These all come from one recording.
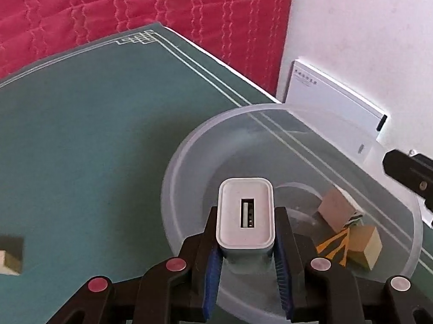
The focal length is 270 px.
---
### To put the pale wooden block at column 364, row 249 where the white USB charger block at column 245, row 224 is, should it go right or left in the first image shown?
Left

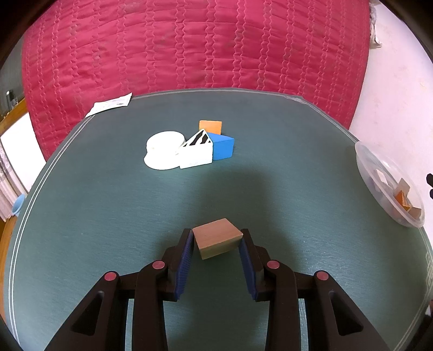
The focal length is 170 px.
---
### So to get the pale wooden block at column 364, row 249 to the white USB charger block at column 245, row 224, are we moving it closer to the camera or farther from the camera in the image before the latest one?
Closer

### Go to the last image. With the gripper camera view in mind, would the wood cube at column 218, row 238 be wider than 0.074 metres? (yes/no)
No

